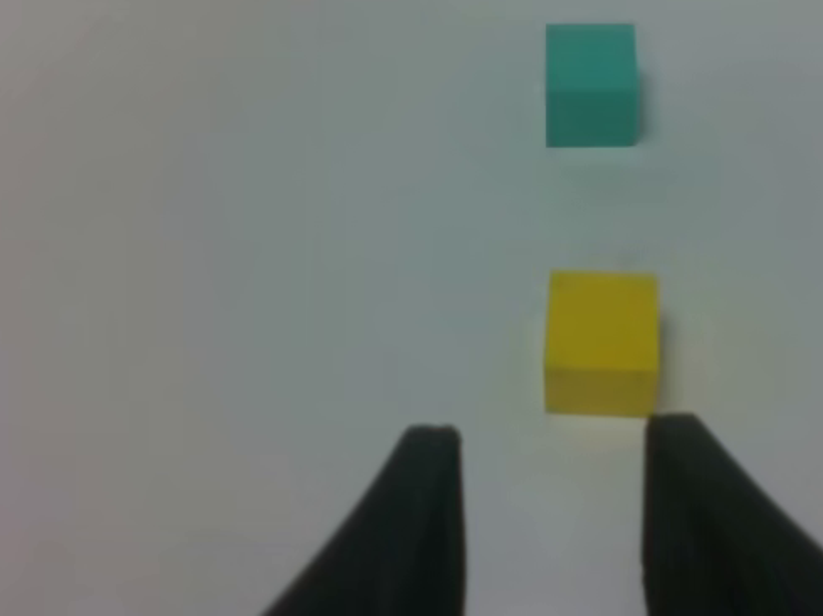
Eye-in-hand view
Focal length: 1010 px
Input: Sweeping your eyes across from the left edge, would the teal cube located at x=590, y=84 be seen after or before the midpoint?
Output: after
Input: Which way, left or right, should you tell someone standing in front of the camera and facing it to turn so the teal cube located at x=590, y=84 is straight ahead?
Output: left
Input: Pulling a blind down over this picture from the top, which disappears first: the teal cube located at x=590, y=84 or the yellow cube located at x=602, y=341?
Output: the teal cube
Input: With the camera turning leftward, would whatever is at the centre of the current view leave the shot later or earlier than the yellow cube located at x=602, y=341?
Output: later
Input: If the wrist turned the camera toward the yellow cube located at x=602, y=341, would it be turning right or left?
Output: right
